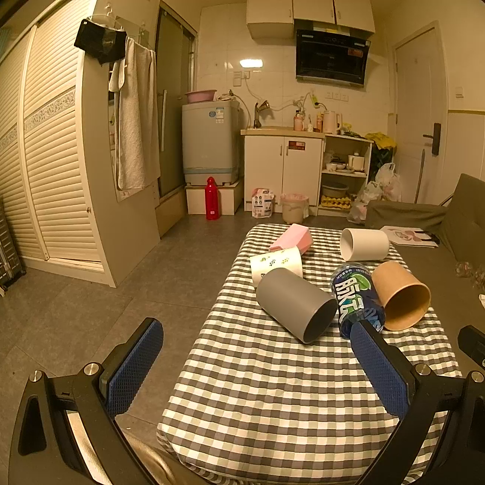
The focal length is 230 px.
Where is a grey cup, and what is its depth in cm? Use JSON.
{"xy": [304, 309], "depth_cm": 26.3}
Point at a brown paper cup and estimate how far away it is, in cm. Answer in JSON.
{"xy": [404, 297], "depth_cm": 32.9}
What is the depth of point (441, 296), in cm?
65.4
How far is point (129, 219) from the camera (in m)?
1.253
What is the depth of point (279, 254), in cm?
37.3
